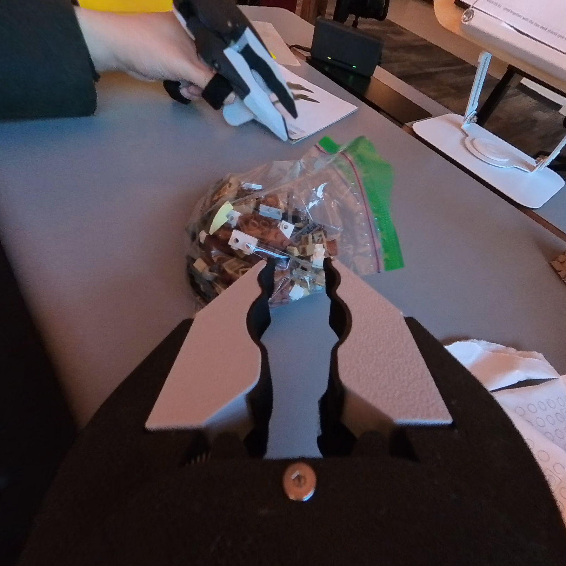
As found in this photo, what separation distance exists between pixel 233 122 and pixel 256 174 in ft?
0.611

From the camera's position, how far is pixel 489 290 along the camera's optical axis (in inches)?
10.33

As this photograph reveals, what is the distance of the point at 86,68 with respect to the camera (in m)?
0.286

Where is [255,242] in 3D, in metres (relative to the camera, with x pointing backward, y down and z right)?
(-0.177, -0.026, -0.016)

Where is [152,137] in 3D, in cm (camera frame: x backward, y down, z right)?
(-31.9, -15.9, -13.9)

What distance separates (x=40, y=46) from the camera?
262 mm

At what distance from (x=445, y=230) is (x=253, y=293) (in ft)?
0.936

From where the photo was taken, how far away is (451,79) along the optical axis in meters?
3.065

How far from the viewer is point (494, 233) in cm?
31.8

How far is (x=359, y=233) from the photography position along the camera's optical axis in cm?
17.8

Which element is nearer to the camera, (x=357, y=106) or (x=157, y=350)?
(x=157, y=350)

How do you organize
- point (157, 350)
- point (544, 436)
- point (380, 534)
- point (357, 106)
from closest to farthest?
1. point (380, 534)
2. point (157, 350)
3. point (544, 436)
4. point (357, 106)

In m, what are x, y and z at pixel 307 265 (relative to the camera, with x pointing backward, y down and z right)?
(-0.181, -0.012, 0.017)

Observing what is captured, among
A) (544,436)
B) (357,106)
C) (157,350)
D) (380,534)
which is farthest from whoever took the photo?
(357,106)

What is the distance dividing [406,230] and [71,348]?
302 mm

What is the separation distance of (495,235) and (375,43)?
426mm

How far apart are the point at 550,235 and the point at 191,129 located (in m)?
0.460

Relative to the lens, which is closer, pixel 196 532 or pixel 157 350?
pixel 196 532

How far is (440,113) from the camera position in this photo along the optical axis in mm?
504

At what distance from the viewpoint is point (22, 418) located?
14.3 centimetres

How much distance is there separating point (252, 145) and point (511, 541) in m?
0.370

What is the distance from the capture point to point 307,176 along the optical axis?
0.613ft

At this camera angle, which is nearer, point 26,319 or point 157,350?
point 157,350
